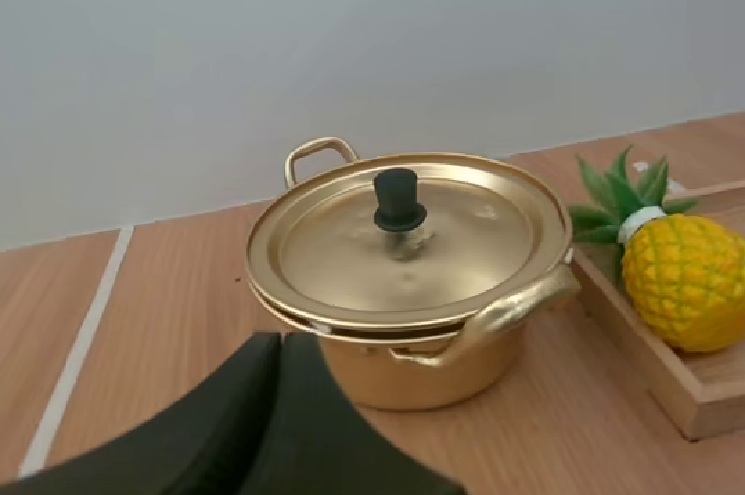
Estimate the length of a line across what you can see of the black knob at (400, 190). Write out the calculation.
Physical size ≈ 3.3 cm
Edges: (400, 167), (400, 231)
Size in the image = 231 - 167 = 64 px
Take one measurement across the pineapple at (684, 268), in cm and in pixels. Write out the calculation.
Physical size ≈ 11.2 cm
Edges: (602, 173), (743, 335)
Size in the image = sqrt((743 - 602)^2 + (335 - 173)^2) = 215 px
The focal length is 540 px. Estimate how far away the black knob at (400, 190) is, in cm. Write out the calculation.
Depth = focal length * physical size / size in the image = 540 * 3.3 / 64 = 27.8 cm
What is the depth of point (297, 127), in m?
0.462
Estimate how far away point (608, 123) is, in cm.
50.0
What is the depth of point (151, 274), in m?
0.415
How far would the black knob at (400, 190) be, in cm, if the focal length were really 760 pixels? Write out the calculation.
Depth = focal length * physical size / size in the image = 760 * 3.3 / 64 = 39.2 cm
